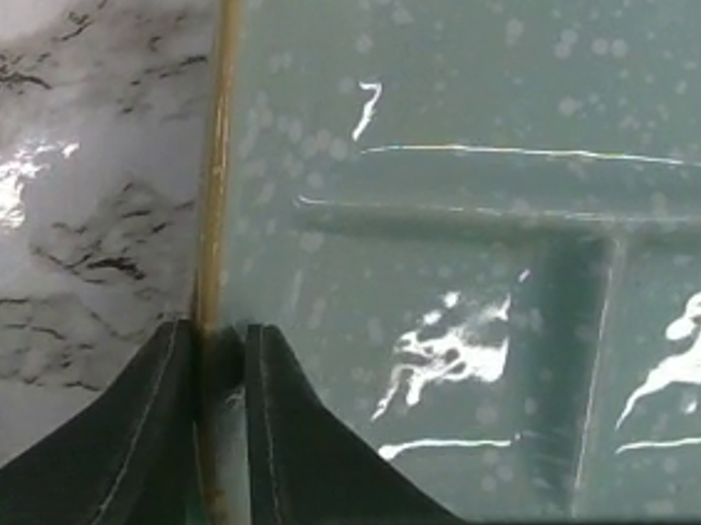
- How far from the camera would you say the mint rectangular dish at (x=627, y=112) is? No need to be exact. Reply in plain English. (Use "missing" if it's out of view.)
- That's 0.16 m.
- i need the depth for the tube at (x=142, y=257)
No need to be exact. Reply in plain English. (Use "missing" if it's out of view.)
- missing
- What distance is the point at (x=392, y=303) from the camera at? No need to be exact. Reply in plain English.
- Looks like 0.17 m.
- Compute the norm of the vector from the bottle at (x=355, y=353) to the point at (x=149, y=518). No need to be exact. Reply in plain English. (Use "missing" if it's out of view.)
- missing
